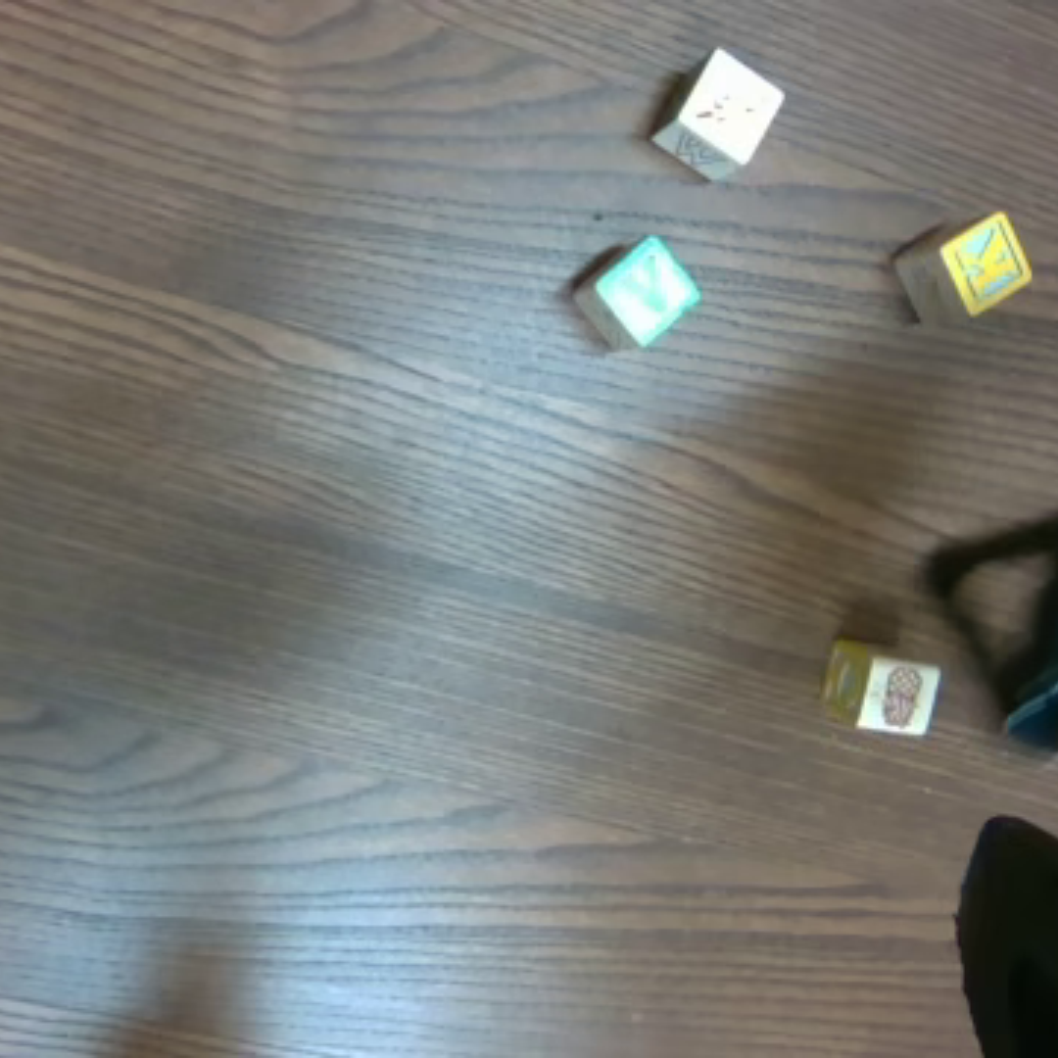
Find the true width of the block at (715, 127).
33 millimeters.

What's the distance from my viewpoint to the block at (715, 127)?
337 millimeters.

